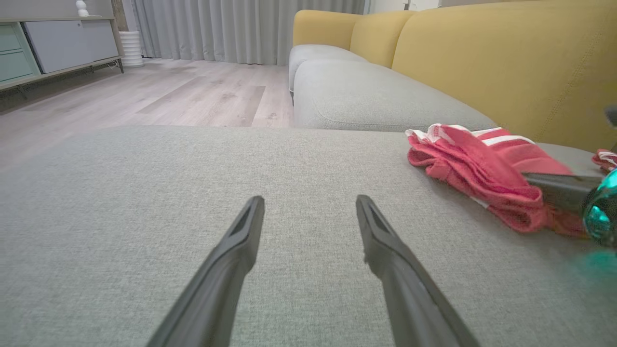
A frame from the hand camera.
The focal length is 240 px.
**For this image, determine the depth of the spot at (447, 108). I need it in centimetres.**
around 67.2cm

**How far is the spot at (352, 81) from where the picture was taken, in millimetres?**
around 845mm

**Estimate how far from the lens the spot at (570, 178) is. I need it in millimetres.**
around 192mm

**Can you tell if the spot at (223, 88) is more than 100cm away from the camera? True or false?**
true

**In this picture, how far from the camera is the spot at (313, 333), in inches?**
around 5.4in

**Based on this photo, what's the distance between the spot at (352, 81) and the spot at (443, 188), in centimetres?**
around 69.6cm

